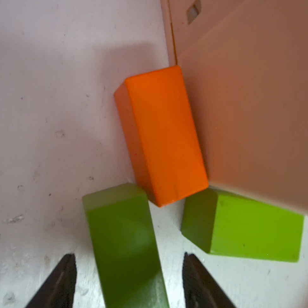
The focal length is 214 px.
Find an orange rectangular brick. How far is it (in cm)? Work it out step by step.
Location: (161, 136)
Edge pixels: (145, 73), (177, 200)
Size in the image = √((177 - 145)² + (200 - 73)²) = 131 px
Physical size ≈ 5.9 cm
Depth = focal length · physical size / size in the image = 214 · 5.9 / 131 = 9.6 cm
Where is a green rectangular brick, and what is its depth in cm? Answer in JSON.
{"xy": [127, 288], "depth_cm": 9.9}
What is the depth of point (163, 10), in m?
0.131
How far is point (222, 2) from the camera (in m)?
0.087
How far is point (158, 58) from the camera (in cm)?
13.3
